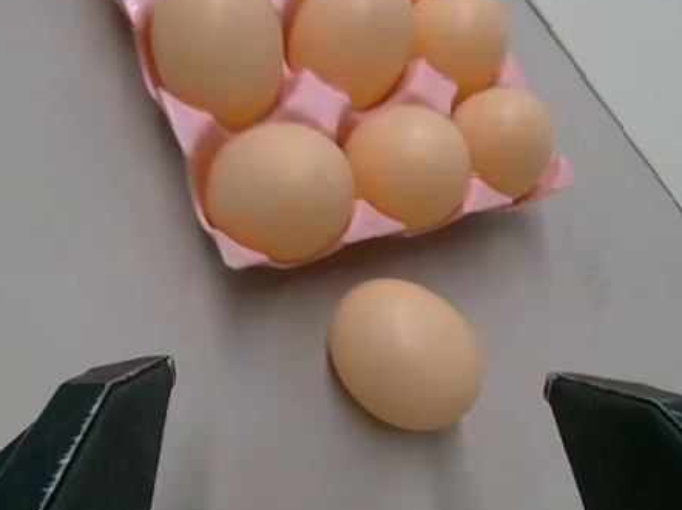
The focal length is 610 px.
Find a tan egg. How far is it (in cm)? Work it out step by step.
Position in the image: (408, 151)
Edges: (359, 125), (461, 199)
Apparent span = √((461 − 359)² + (199 − 125)²) = 126 px
Actual span ≈ 3.9 cm
Depth = focal length × actual span / apparent span = 610 × 3.9 / 126 = 18.9 cm
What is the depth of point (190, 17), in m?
0.172
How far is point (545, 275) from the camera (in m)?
0.223
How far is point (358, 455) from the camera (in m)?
0.172
